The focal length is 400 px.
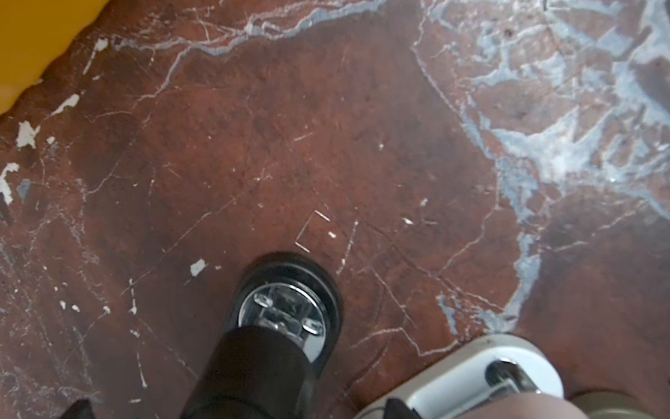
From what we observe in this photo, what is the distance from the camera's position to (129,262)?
14.1 centimetres

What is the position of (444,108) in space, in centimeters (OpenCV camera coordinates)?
(3.0, -2.8, 12.7)

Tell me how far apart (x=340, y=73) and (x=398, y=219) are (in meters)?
0.046

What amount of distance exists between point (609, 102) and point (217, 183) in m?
0.112

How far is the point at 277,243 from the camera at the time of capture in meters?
0.137

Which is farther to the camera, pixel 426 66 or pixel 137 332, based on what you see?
pixel 137 332

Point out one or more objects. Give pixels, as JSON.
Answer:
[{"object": "black stapler", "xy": [287, 319]}]

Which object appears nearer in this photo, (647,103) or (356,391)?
(647,103)

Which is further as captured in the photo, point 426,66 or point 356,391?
point 356,391

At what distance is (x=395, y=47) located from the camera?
123 mm

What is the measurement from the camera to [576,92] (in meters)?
0.125

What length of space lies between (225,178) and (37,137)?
7.7 centimetres

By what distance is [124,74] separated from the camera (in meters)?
0.126

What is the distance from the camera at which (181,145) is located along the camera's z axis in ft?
0.429

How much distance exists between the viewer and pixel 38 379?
0.154m

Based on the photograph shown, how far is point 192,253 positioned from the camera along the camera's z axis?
5.48 inches

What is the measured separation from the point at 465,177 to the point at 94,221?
0.128 m

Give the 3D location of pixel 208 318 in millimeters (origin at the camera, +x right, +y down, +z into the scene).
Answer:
(-48, 38, 145)
